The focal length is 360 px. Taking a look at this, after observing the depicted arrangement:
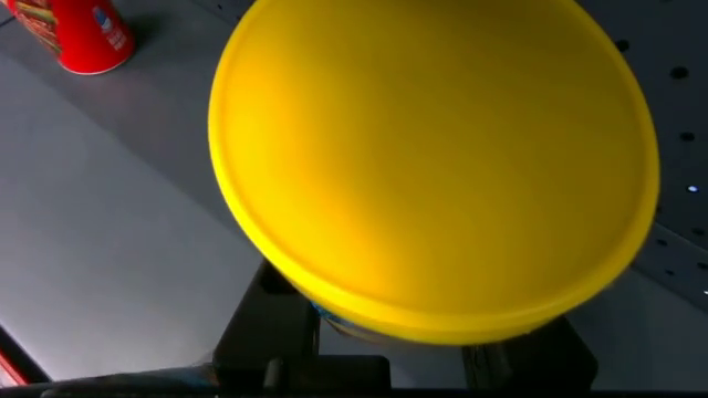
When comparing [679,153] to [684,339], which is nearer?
[679,153]

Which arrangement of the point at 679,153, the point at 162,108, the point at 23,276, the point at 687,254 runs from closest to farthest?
the point at 679,153 → the point at 687,254 → the point at 23,276 → the point at 162,108

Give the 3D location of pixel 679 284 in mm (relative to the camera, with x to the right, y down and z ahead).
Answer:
(202, 47, 222)

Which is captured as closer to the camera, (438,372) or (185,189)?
(438,372)

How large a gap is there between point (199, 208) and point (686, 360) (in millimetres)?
325

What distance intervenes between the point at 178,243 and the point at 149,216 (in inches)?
1.29

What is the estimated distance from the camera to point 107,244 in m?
0.253

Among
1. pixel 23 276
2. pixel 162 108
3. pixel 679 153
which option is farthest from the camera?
pixel 162 108

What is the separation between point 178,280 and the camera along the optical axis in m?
0.241

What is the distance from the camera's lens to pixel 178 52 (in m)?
0.327

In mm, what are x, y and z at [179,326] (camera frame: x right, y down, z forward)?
(-105, 75, 229)

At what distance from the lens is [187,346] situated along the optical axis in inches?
8.84

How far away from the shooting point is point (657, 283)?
0.765 feet

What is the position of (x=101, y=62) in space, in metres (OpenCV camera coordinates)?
(-0.206, -0.121, 0.304)

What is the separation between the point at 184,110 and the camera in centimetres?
29.9

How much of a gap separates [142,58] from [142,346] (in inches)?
9.72

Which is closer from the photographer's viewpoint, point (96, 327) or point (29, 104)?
point (96, 327)

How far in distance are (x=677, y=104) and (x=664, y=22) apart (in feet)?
0.120

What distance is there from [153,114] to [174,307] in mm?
162

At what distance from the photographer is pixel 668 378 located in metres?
0.215

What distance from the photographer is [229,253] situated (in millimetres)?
248

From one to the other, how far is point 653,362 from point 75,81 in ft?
1.556

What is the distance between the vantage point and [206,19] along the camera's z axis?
344 millimetres
